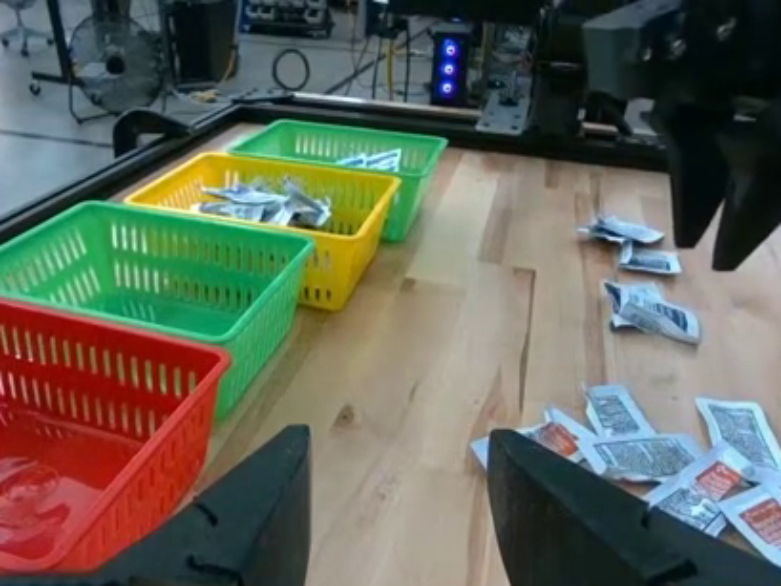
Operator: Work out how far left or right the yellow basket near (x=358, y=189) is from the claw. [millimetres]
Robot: Something like 5 mm left.
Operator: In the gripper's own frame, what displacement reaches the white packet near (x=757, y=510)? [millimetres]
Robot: Go 170 mm right, 106 mm down and 135 mm forward.
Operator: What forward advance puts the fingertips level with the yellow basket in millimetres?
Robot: Around 395 mm forward.
